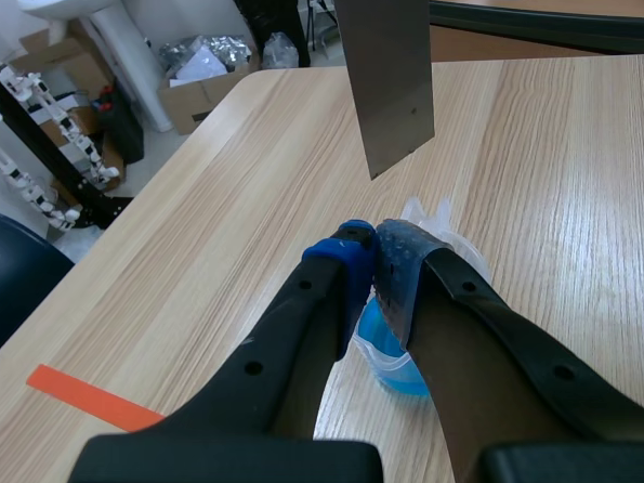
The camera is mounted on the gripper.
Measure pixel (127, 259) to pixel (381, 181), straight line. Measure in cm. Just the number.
28.7
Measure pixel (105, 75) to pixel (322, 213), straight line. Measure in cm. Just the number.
232.3
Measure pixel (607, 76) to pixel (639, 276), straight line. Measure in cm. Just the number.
29.1
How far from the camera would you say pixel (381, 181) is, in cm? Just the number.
44.9
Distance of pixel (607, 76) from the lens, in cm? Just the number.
47.6
